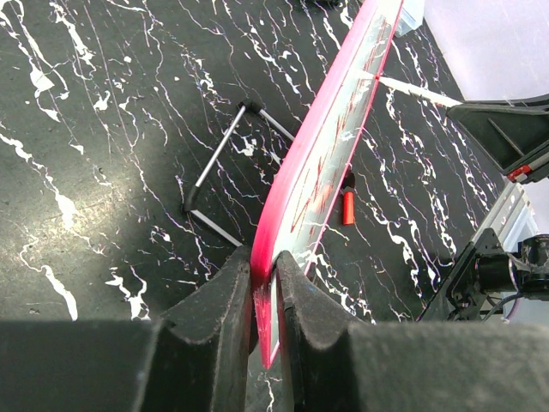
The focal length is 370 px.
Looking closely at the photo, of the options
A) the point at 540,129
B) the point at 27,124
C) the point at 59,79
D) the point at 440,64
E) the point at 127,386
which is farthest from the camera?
the point at 440,64

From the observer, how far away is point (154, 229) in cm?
32.8

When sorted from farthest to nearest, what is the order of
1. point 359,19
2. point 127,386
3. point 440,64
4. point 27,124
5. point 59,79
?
point 440,64, point 59,79, point 27,124, point 359,19, point 127,386

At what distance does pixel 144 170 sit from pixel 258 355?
0.679 feet

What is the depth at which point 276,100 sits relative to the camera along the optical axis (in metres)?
0.445

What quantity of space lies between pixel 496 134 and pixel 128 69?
35.8 centimetres

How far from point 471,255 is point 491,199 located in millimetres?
166

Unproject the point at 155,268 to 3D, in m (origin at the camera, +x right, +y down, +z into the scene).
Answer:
(-0.104, 0.054, 0.321)

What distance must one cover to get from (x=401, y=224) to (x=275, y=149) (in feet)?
0.747

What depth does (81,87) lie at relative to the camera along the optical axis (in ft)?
1.040

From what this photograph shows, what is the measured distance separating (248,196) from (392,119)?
30.4cm

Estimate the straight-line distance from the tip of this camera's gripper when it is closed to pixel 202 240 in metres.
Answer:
0.213

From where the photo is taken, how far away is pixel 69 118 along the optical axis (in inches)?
12.05

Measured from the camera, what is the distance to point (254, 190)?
1.312ft

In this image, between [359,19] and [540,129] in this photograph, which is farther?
[540,129]

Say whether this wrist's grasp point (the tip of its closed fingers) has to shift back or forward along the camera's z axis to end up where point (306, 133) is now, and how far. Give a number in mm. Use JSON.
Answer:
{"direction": "back", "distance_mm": 28}

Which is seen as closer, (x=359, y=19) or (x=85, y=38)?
(x=359, y=19)

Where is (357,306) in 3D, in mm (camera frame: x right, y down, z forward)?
(101, 123, 450)

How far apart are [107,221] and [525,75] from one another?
747 mm

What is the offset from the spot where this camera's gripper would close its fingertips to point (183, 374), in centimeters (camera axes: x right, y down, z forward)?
(-0.7, 0.2, -10.3)

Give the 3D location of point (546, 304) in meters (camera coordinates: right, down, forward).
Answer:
(0.550, 0.198, 0.745)

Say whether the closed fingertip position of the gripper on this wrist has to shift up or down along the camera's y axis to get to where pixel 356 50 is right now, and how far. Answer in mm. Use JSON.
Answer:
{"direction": "up", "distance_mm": 79}

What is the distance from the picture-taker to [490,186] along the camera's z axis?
721mm

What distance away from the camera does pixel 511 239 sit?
2.388ft

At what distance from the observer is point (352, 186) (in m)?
0.474

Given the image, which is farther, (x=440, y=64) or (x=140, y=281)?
(x=440, y=64)

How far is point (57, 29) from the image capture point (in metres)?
0.315
